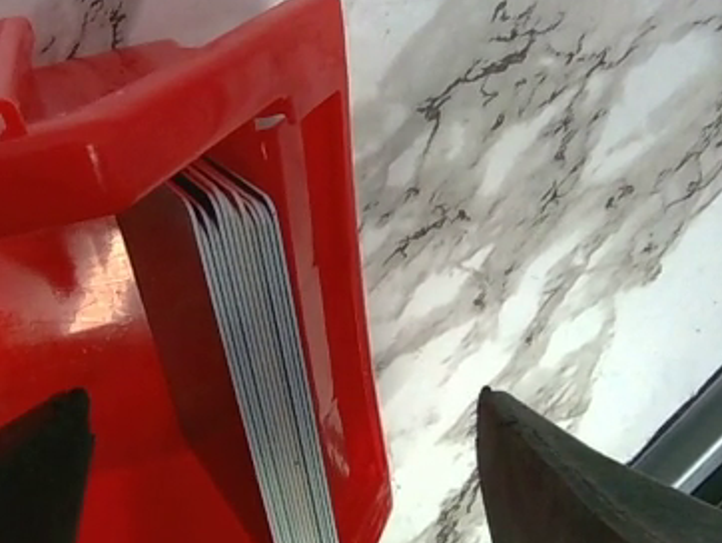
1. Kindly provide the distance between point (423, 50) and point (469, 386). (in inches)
3.7 inches
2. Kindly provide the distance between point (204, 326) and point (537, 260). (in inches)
4.3 inches
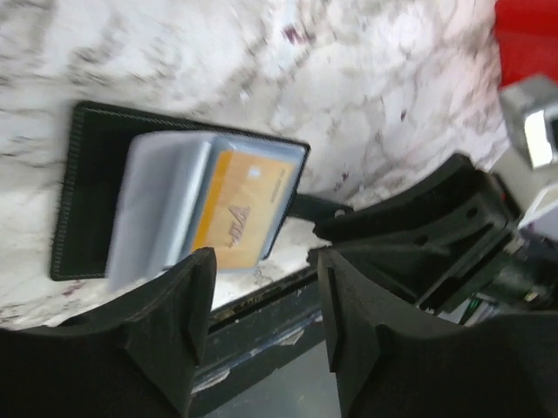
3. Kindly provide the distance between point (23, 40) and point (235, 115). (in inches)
4.1 inches
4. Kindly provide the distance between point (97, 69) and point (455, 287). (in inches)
9.4 inches
